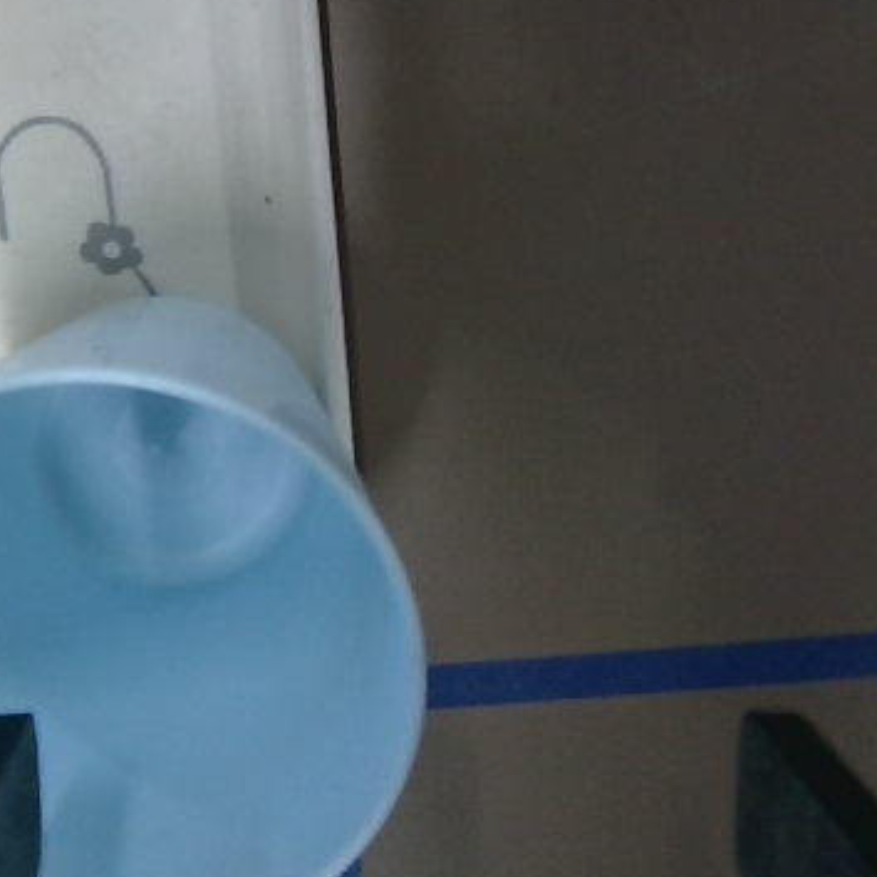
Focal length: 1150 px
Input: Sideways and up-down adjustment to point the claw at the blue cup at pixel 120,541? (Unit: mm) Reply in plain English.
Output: Translate 49 millimeters to the left and 10 millimeters up.
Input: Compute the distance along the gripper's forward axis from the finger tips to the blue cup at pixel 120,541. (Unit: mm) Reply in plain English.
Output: The blue cup at pixel 120,541: 56 millimeters.
